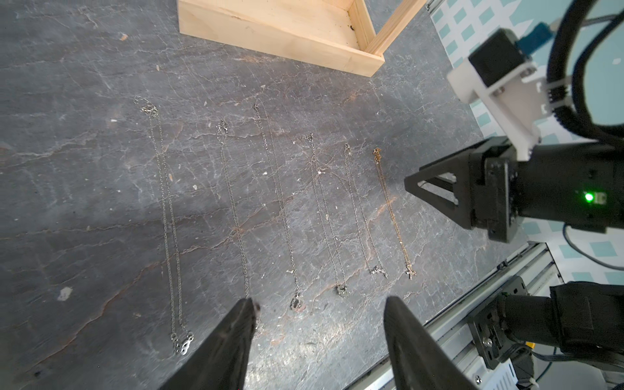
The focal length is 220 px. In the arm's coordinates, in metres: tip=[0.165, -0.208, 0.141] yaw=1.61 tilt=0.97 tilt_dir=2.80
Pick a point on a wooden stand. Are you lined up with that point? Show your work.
Wooden stand: at (258, 23)
Going straight down, the gripper lands at: (249, 300)
Error right in the picture ≈ -0.030 m (measured parallel to the ground, though from here the point appears right of the landing spot)
Error up in the picture ≈ 0.281 m
Picture right, in the arm's axes = (cos(yaw), sin(yaw)) = (cos(1.61), sin(1.61)) = (-0.039, 0.999)
Picture up, in the arm's axes = (-sin(yaw), cos(yaw)) = (-0.999, -0.039)
Move = error right * picture right + error up * picture up = -0.030 * (-0.039, 0.999) + 0.281 * (-0.999, -0.039) = (-0.280, -0.041) m
New position = tip + move = (0.165, -0.208) + (-0.280, -0.041) = (-0.115, -0.249) m
Distance to move = sqrt((-0.280)^2 + (-0.041)^2) = 0.283 m
Lined up (within 0.02 m)? 0.283 >= 0.02, so no
